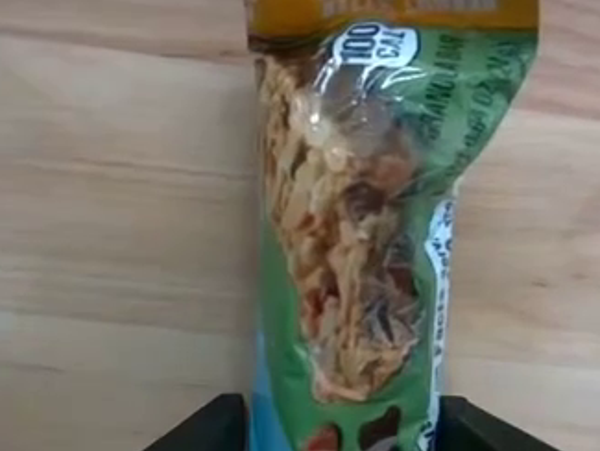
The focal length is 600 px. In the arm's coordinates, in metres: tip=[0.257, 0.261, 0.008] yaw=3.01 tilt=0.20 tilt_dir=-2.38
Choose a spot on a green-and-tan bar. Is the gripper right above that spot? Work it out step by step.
Green-and-tan bar: pixel (364, 311)
Where the gripper would land: (339, 420)
Gap right in the picture ≈ -0.002 m
Gap up in the picture ≈ 0.024 m
Picture right, in the arm's axes = (cos(yaw), sin(yaw)) = (cos(3.01), sin(3.01)) = (-0.991, 0.131)
Picture up, in the arm's axes = (-sin(yaw), cos(yaw)) = (-0.131, -0.991)
Move = gap right × picture right + gap up × picture up = -0.002 × (-0.991, 0.131) + 0.024 × (-0.131, -0.991) = (-0.001, -0.024) m
New position = tip + move = (0.257, 0.261) + (-0.001, -0.024) = (0.256, 0.237) m
Distance to move = √((-0.001)² + (-0.024)²) = 0.024 m
Lined up (within 0.02 m)? 0.024 ≥ 0.02, so no
